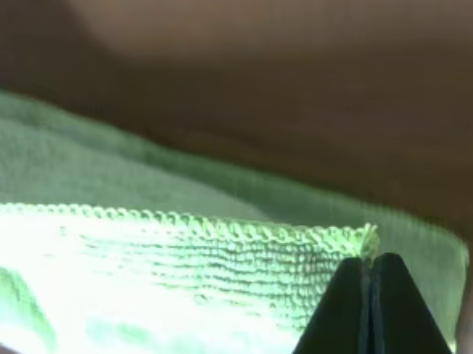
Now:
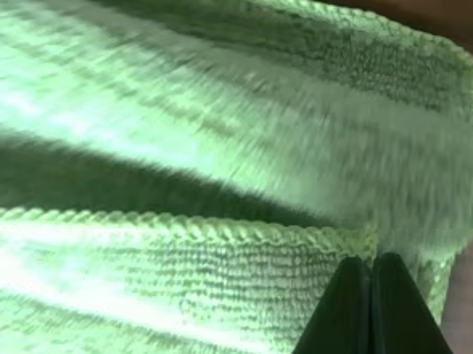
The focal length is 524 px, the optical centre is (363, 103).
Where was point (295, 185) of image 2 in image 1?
hidden
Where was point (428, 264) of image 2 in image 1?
out of view
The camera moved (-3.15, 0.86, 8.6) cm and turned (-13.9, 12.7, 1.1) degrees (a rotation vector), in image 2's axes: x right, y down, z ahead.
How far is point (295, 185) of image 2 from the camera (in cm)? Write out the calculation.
Same point in image 1: hidden, so can't triangulate
Depth ~ 12.2 cm
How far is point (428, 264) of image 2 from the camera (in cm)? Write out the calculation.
Same point in image 1: out of view, so can't triangulate
Depth ~ 12.5 cm
